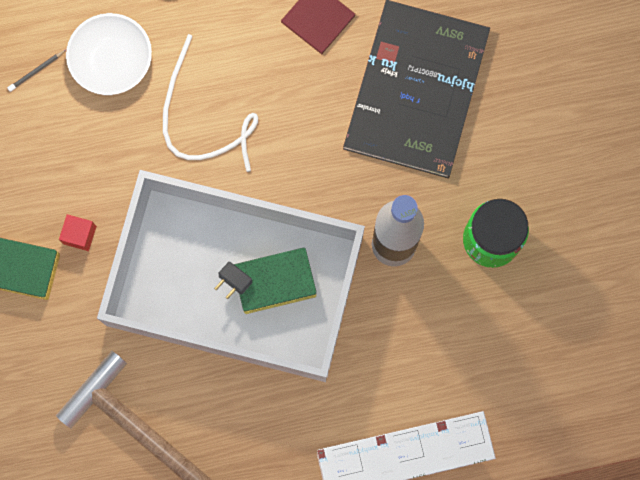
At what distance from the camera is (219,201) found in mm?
1766

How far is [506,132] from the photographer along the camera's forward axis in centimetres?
182.7

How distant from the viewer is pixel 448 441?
147.6cm

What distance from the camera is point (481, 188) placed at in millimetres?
1812

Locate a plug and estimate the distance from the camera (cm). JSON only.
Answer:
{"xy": [234, 279], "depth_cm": 173.7}

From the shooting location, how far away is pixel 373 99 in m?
1.819

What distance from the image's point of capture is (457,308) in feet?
5.843

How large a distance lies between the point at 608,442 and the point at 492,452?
33.3cm

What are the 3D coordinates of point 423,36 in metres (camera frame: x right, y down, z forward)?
(0.141, -0.278, 1.836)

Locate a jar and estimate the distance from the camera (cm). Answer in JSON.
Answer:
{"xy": [495, 233], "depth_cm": 170.4}

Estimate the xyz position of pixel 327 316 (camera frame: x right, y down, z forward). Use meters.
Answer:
(0.010, 0.101, 1.776)

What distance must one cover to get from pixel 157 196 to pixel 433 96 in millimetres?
396

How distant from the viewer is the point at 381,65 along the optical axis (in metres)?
1.828

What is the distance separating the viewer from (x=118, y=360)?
1.742 meters

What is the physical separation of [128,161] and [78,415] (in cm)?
34.7

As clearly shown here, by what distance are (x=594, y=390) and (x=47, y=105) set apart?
2.717ft
